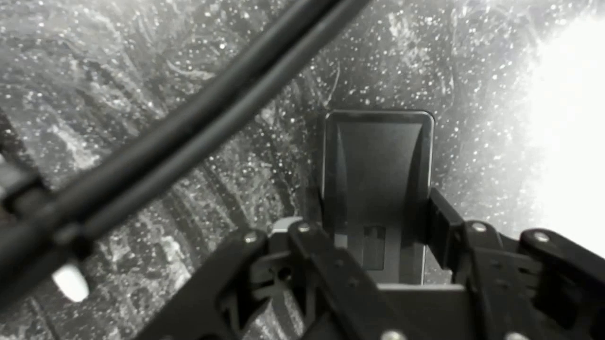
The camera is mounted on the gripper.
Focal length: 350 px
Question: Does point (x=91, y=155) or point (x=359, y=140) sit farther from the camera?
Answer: point (x=91, y=155)

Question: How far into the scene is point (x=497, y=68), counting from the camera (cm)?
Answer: 17.0

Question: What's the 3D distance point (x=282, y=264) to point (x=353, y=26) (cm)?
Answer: 11.8

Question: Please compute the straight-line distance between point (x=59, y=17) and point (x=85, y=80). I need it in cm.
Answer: 3.1

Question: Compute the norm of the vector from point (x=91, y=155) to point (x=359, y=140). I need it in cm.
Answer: 13.8

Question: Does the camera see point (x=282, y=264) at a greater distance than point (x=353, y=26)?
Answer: No

